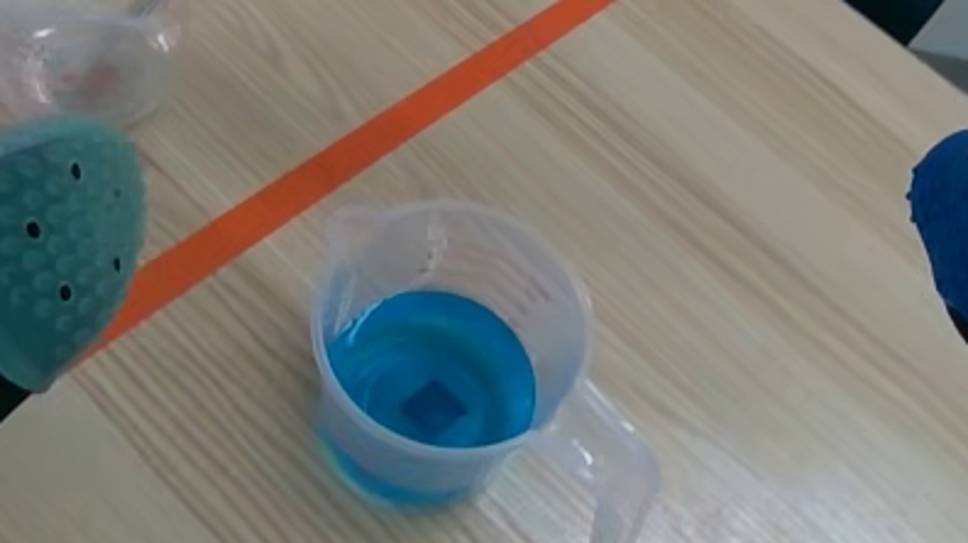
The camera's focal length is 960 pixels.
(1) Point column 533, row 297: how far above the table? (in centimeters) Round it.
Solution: 7 centimeters.
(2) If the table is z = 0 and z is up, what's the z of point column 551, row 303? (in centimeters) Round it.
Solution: 7 centimeters.
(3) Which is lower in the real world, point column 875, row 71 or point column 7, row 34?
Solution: Point column 875, row 71.
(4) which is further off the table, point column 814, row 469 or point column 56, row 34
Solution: Point column 56, row 34.
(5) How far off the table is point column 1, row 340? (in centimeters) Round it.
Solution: 29 centimeters.
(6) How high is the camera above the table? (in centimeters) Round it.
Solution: 38 centimeters.
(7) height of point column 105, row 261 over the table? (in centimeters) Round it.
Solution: 28 centimeters.
